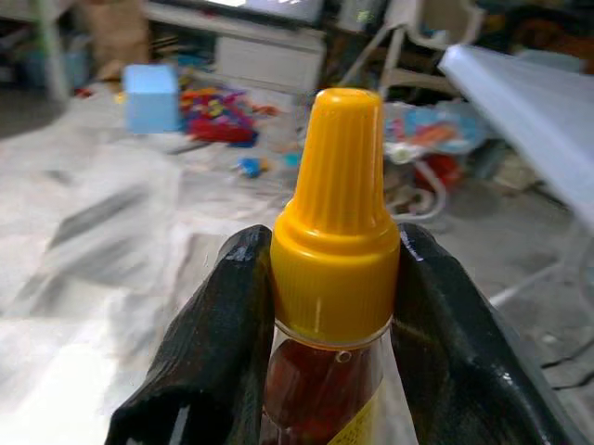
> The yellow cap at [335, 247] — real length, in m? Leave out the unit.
0.052
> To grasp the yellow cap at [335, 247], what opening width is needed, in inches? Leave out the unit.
0.9
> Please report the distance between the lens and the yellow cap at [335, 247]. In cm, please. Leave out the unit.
7.0
